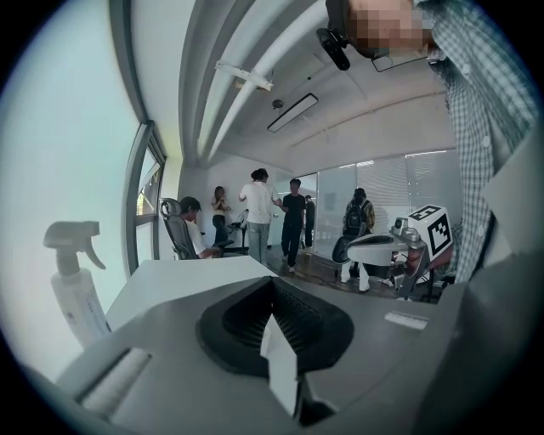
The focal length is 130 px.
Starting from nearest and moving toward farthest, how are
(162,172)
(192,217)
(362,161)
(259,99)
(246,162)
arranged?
1. (192,217)
2. (162,172)
3. (259,99)
4. (362,161)
5. (246,162)

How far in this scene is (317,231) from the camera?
3462mm

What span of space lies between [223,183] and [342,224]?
3029mm

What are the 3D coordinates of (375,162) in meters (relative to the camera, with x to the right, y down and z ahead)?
(2.217, -1.143, 2.196)

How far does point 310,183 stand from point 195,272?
12.355 feet

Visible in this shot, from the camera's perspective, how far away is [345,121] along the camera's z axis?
2.510 meters

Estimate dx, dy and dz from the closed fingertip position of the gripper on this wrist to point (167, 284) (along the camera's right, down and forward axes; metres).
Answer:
(-0.389, 0.198, 0.251)

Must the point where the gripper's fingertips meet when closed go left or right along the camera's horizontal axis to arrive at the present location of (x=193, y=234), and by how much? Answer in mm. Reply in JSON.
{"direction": "left", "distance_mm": 706}

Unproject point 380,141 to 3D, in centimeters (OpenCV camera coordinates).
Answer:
(230.3, -158.4, 200.9)

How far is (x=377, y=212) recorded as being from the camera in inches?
85.86

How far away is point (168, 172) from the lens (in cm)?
152.6

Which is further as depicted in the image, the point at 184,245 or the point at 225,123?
the point at 225,123

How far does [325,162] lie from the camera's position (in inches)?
126.81

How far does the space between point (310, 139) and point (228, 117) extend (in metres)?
3.264

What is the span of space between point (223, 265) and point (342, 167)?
3.364 m

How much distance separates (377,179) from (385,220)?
0.859 m

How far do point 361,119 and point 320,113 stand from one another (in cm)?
100.6

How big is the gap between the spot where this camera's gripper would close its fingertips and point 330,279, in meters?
2.358

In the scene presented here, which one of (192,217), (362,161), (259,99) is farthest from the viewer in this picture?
(362,161)

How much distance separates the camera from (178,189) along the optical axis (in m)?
1.651

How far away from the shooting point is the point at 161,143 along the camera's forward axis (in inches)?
42.32

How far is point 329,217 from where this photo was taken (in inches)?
124.71

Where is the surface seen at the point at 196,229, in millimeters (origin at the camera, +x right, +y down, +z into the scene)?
(-699, 130, 1094)

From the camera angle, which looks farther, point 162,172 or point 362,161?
point 362,161

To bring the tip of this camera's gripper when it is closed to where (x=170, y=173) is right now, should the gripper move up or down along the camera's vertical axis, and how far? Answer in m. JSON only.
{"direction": "up", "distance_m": 0.672}

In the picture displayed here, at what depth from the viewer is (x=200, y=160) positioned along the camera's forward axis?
7.250 ft

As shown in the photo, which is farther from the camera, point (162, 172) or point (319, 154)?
point (319, 154)
